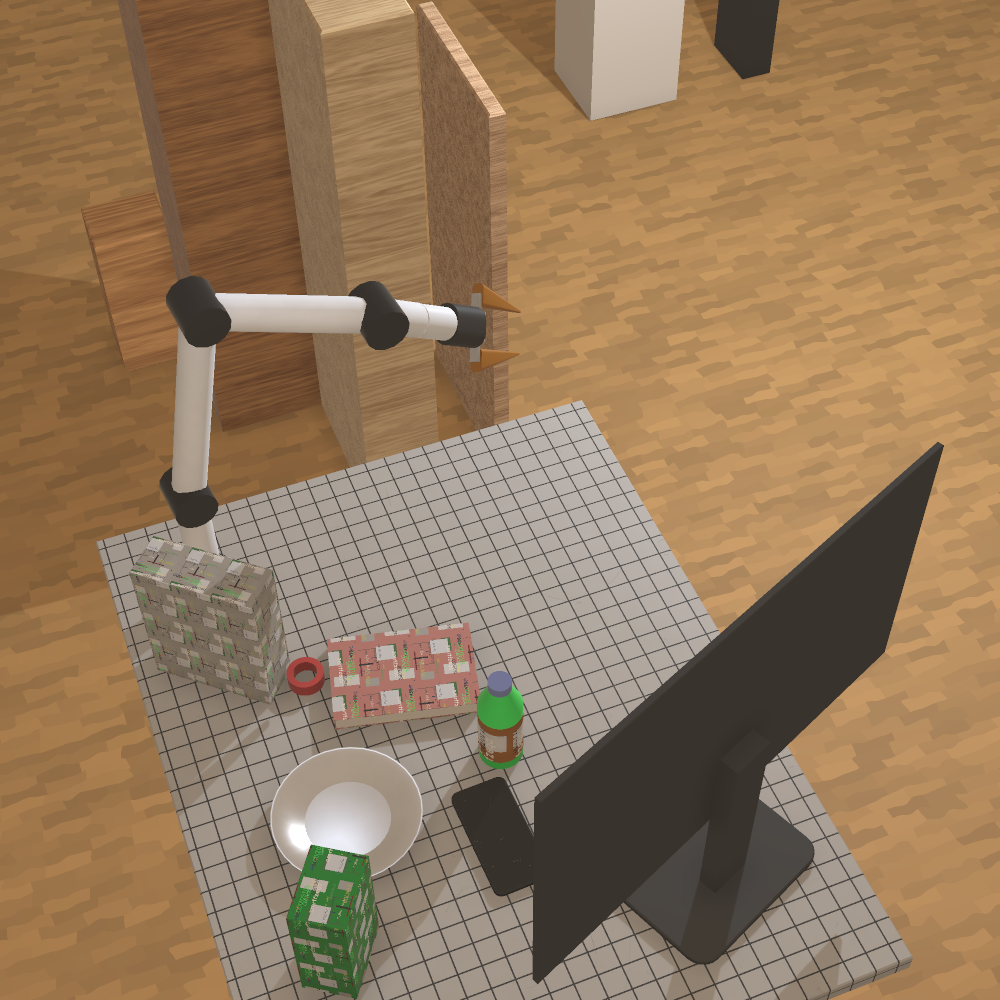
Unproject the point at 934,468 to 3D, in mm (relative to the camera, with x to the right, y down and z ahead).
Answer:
(462, -33, 1739)

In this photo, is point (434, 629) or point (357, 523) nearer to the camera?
point (434, 629)

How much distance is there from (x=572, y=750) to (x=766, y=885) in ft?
0.979

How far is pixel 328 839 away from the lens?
6.572 feet

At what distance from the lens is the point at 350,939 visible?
177.5 centimetres

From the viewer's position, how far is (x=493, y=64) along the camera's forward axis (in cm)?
455.6

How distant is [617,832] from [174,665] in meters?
0.754

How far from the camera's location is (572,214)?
4129 millimetres

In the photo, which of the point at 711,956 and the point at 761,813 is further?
the point at 761,813

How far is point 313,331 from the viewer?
1.949 meters

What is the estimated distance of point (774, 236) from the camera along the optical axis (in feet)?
13.338

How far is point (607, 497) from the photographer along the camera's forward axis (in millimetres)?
2365

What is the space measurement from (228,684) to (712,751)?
71.2cm

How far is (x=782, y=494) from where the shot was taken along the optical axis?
3.512 m

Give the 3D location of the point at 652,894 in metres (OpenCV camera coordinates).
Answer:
(0.181, 0.469, 1.944)

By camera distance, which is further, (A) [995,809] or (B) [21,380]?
(B) [21,380]

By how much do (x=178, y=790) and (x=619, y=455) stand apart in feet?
5.698

